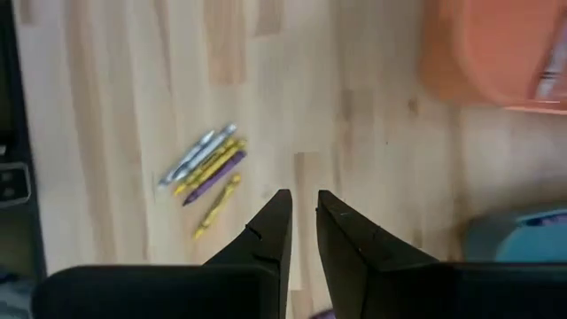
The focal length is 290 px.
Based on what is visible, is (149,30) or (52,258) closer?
(149,30)

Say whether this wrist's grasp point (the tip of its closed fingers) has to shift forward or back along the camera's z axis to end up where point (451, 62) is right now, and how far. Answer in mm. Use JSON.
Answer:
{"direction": "forward", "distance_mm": 92}

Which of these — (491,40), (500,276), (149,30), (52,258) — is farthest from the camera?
(52,258)

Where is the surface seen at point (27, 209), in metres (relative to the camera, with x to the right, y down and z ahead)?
(-0.309, 0.062, 0.345)

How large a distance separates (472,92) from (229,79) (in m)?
0.227

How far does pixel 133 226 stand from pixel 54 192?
0.108m

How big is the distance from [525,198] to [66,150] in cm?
51.1

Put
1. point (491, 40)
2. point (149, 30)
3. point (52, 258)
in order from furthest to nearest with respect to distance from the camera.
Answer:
1. point (52, 258)
2. point (149, 30)
3. point (491, 40)

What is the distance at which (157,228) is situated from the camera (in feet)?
1.099

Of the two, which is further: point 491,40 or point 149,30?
point 149,30

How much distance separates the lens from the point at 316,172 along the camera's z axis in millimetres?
311

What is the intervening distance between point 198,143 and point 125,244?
0.152m

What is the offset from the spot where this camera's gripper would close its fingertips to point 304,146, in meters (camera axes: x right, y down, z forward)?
(0.014, -0.031, 0.202)

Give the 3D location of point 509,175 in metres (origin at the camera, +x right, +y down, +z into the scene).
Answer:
(0.233, 0.017, 0.291)

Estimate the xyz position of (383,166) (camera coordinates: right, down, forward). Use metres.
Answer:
(0.107, 0.008, 0.303)

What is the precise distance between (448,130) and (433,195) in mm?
69

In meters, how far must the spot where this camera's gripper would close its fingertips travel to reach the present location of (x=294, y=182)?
0.206

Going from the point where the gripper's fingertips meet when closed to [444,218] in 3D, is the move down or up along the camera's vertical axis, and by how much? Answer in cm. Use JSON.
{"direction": "down", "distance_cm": 4.5}

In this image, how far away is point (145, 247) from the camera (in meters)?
0.338

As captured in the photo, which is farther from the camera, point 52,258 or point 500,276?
point 52,258

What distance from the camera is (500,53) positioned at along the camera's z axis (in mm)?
279

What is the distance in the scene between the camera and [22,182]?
32.8cm

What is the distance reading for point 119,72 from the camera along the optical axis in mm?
326

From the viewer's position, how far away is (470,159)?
29.3 centimetres

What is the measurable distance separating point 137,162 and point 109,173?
3.8 cm

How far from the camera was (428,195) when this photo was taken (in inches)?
11.84

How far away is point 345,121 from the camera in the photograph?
0.998 ft
